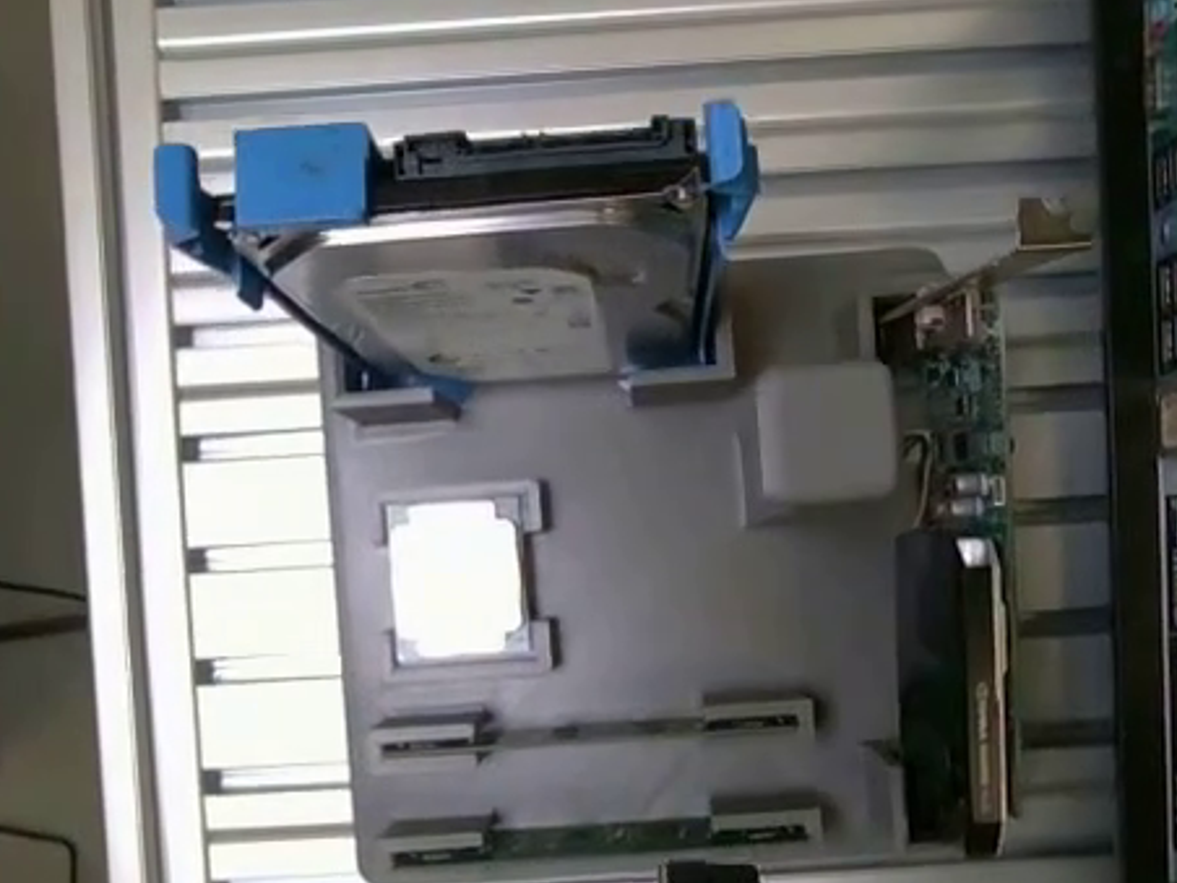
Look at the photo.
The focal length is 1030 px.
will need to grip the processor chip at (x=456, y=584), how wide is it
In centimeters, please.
4.4 centimeters.
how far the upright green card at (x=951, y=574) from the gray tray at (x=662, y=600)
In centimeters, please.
10.4 centimeters.
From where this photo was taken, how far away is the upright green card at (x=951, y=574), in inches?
11.2 inches.
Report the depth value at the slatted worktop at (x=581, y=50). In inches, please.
14.2 inches.
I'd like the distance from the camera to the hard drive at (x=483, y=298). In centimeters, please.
25.1 centimeters.
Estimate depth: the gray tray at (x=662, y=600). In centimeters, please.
35.3 centimeters.
